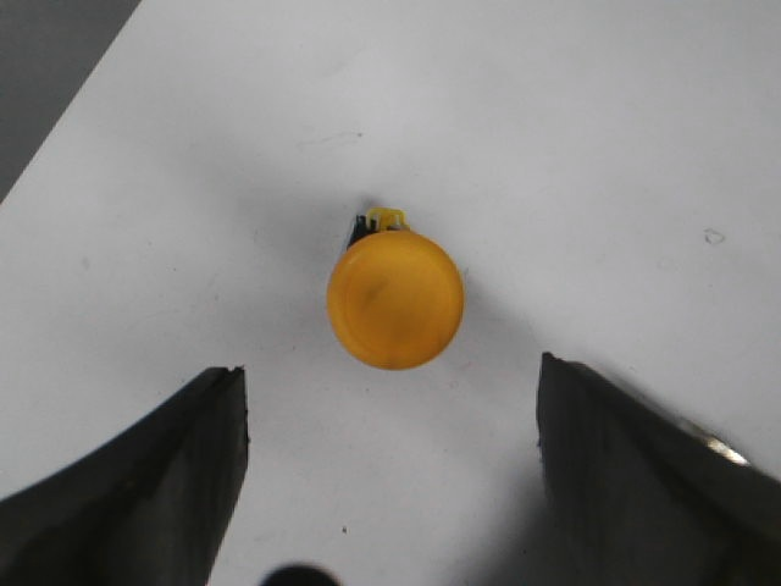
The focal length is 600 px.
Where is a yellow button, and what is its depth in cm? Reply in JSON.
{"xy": [394, 289], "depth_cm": 16.4}
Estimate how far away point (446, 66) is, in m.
0.23
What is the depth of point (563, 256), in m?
0.24
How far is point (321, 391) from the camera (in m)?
0.24
